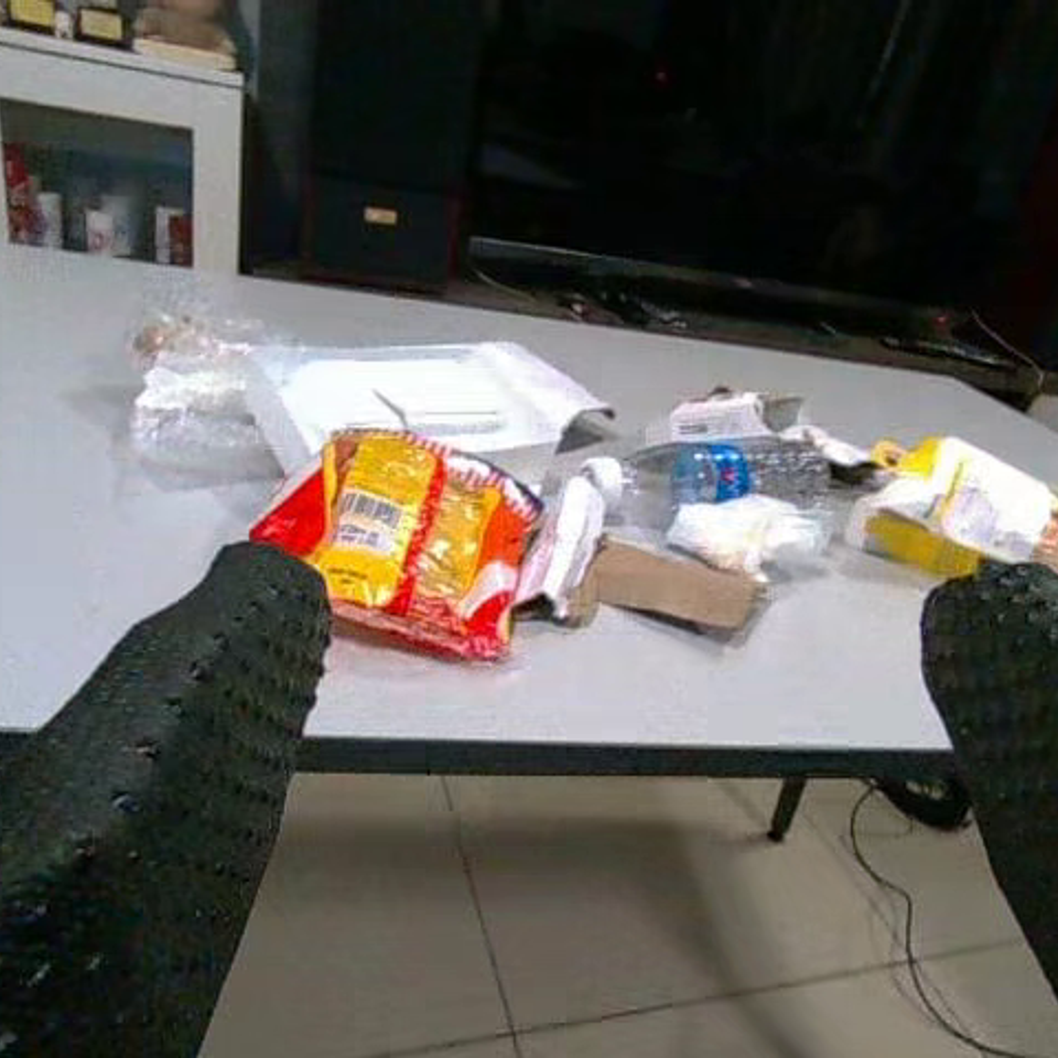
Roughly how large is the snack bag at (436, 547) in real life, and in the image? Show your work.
Physical size ≈ 10.7 cm
Edge pixels: (286, 492), (521, 579)
Size in the image = sqrt((521 - 286)^2 + (579 - 492)^2) = 251 px
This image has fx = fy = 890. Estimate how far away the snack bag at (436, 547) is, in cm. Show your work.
Distance = focal length * physical size / size in the image = 890 * 10.7 / 251 = 37.9 cm
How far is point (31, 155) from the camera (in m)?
1.179
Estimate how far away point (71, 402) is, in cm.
52.0
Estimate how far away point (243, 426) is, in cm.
48.0
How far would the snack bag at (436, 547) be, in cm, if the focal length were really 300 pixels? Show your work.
Distance = focal length * physical size / size in the image = 300 * 10.7 / 251 = 12.8 cm
